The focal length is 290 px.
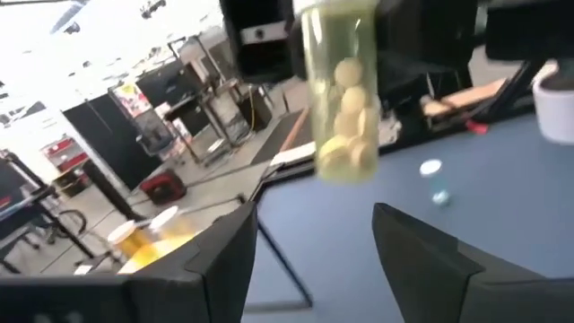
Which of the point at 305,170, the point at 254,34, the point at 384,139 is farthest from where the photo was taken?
the point at 305,170

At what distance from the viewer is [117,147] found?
4.133 m

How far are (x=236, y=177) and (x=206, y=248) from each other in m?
3.253

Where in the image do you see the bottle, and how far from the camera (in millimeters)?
(345, 99), 100 millimeters

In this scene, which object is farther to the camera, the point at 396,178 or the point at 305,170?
the point at 305,170

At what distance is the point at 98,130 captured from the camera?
157.72 inches

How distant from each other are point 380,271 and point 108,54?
488.7 centimetres

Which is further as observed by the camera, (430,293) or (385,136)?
(385,136)

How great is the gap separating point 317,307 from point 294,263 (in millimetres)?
94

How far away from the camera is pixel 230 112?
170.53 inches

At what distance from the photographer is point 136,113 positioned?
160.50 inches

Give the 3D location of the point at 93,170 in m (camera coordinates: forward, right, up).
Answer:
(3.300, -2.246, -0.076)

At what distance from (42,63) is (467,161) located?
4.991 m

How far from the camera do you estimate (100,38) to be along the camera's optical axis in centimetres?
398.4

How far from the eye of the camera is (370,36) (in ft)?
0.313

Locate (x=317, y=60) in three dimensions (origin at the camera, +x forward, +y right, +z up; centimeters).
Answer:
(10.1, 1.0, 3.6)

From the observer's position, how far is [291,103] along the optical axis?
4.550 m

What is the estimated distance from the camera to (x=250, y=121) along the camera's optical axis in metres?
4.323
